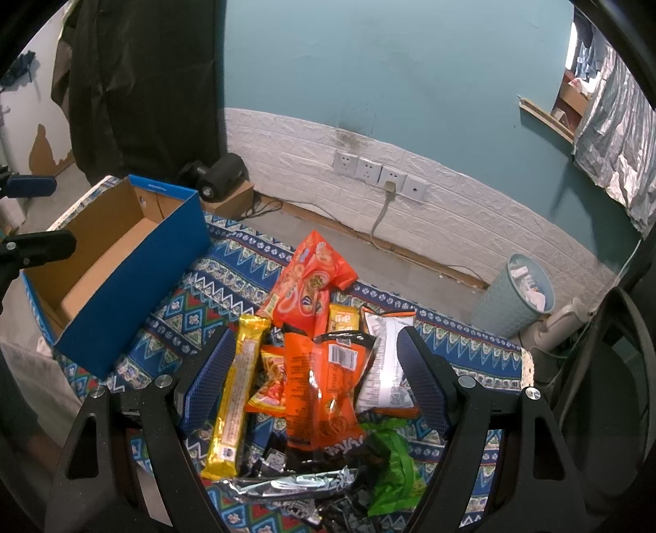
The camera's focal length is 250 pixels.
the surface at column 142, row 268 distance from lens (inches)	11.1
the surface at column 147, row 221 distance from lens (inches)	18.2
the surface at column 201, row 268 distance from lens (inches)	14.6
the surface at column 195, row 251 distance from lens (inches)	15.5
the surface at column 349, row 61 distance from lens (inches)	22.5
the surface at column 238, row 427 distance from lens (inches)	9.0
